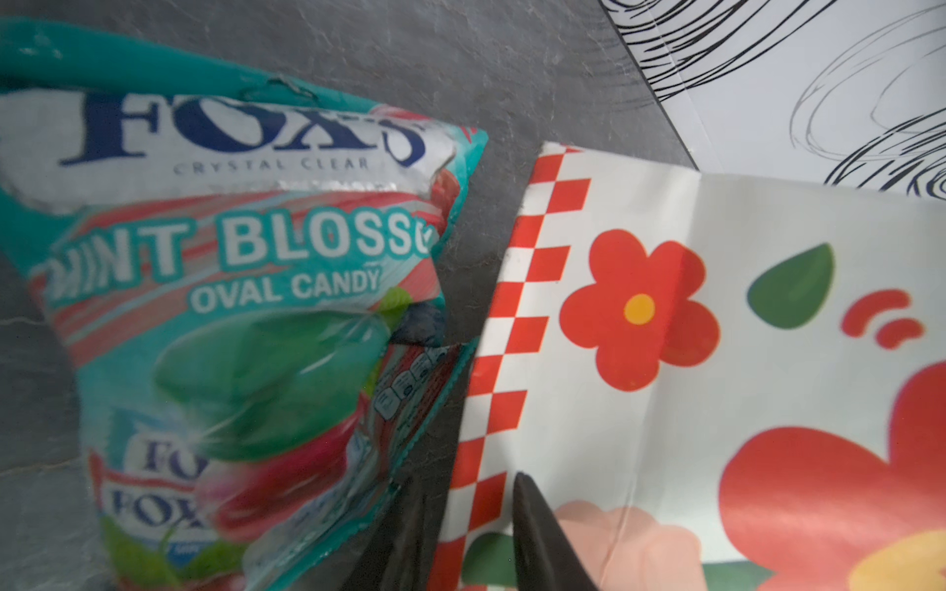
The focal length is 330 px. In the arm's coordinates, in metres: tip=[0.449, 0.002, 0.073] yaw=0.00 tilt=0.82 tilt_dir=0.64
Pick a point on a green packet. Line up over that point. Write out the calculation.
Green packet: at (231, 208)
Spot straight below the gripper: (470, 486)
Gap right in the image ≈ -0.054 m
Gap up in the image ≈ 0.069 m
Image right, in the arm's axes = (cos(yaw), sin(yaw)) = (cos(0.00), sin(0.00)) = (1.000, 0.000)
Image up, in the arm's axes = (-sin(yaw), cos(yaw)) = (0.000, 1.000)
Move = gap right × image right + gap up × image up = -0.054 × (1.000, 0.000) + 0.069 × (0.000, 1.000) = (-0.054, 0.069) m
Goal = tip + move = (0.449, 0.002) + (-0.054, 0.069) = (0.395, 0.071) m
Distance to move = √((-0.054)² + 0.069²) = 0.088 m
Lined up before the move (within 0.02 m)? 0.088 ≥ 0.02, so no
